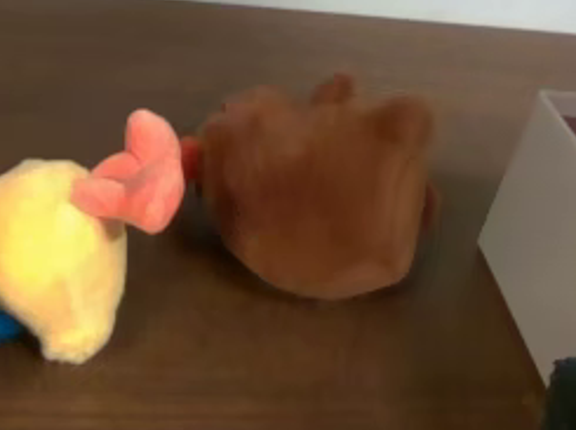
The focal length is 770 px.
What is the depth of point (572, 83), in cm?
57.3
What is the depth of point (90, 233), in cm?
29.3
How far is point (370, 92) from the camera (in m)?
0.529
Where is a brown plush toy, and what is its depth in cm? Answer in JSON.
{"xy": [306, 170], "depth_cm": 32.8}
